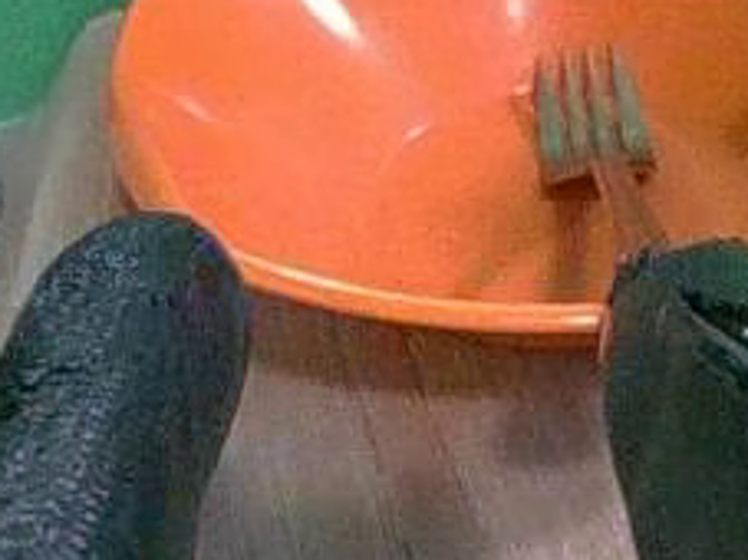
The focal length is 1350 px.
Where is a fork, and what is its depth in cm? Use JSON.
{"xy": [584, 93], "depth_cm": 33.5}
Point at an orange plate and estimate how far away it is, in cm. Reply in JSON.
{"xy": [337, 34], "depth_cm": 34.4}
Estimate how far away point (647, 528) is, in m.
0.089
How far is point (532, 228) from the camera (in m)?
0.304
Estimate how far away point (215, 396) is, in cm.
8.8
